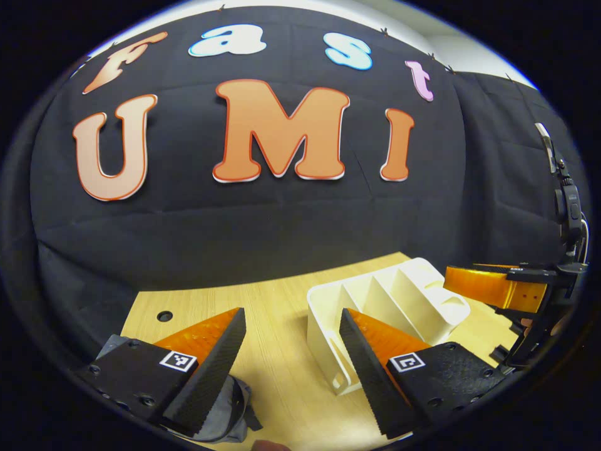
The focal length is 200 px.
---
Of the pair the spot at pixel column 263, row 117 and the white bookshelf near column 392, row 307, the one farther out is the spot at pixel column 263, row 117.
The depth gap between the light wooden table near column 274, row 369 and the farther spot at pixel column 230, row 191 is 17 centimeters.
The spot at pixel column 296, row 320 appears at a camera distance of 50 centimeters.
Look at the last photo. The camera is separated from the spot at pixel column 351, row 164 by 58 centimeters.
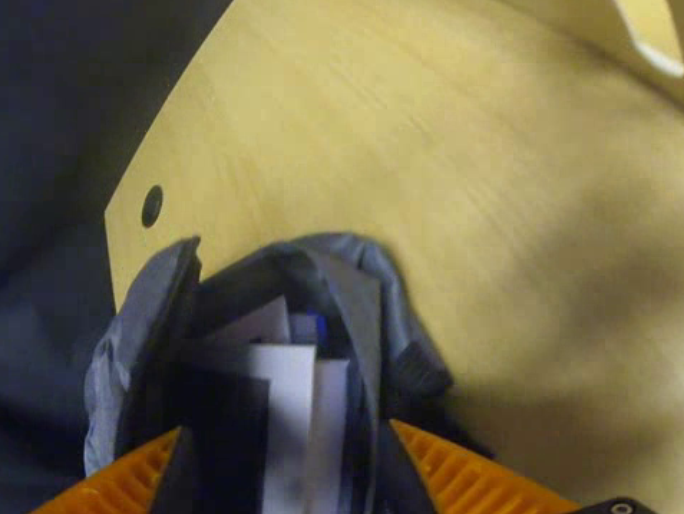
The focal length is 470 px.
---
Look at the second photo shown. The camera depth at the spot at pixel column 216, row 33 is 49 centimeters.
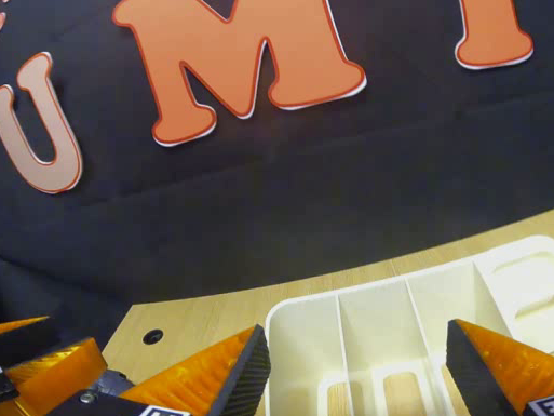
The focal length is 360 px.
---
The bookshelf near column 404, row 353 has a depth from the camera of 41 centimeters.
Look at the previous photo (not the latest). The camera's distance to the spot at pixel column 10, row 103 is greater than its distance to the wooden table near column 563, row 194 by 21 centimeters.
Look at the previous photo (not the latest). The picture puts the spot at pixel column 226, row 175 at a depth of 43 centimeters.
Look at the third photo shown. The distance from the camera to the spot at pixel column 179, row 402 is 9 centimeters.
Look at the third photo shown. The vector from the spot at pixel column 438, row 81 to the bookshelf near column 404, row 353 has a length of 47 centimeters.
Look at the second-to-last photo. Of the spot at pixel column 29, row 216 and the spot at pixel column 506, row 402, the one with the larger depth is the spot at pixel column 29, row 216.
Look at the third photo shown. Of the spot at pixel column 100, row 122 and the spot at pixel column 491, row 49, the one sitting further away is the spot at pixel column 100, row 122.
